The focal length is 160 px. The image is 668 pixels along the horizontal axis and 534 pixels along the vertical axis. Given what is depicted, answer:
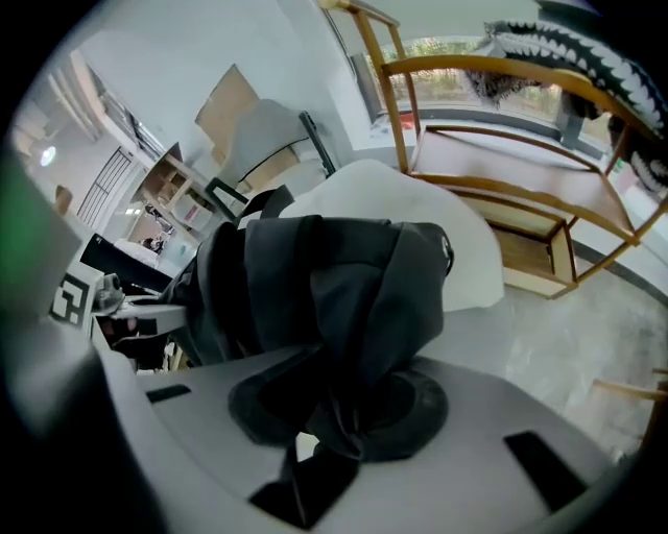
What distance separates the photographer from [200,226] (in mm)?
1495

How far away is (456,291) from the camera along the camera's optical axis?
11.23 inches

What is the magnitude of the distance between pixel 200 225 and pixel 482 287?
2.35m

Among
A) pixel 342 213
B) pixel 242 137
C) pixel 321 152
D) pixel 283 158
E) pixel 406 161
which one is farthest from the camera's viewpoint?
pixel 283 158

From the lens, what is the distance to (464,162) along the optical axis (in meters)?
0.28

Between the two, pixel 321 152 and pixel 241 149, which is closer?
pixel 321 152

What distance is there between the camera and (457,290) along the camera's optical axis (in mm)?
284

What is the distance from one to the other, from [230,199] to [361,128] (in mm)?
1343

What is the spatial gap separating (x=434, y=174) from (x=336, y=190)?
0.755 ft

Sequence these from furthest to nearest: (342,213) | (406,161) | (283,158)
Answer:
(283,158)
(342,213)
(406,161)

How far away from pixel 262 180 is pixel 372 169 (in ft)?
3.11

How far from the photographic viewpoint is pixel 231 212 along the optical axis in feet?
1.96

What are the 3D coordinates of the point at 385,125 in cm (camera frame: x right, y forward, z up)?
(22.0, 56.7, 64.8)

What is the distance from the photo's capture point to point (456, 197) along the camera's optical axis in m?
0.25

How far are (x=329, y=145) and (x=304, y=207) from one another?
1.381 ft

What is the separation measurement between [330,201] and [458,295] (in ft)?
1.23

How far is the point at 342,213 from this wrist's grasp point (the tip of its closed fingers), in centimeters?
32.6

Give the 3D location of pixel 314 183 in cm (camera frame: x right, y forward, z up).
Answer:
(-7.6, 47.7, 27.1)

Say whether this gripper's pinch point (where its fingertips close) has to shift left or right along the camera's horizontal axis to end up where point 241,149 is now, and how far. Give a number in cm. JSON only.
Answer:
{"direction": "left", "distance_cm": 46.1}

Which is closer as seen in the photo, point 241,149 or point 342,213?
point 342,213

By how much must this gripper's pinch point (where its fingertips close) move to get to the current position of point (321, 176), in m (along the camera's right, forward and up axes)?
(-0.046, 0.378, 0.351)

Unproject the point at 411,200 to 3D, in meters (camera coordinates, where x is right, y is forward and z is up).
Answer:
(0.141, 0.272, 0.124)

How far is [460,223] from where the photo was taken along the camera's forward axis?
9.74 inches

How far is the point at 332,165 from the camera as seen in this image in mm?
496

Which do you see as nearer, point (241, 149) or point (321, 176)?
point (321, 176)

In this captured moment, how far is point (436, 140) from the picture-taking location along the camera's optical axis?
0.34 m
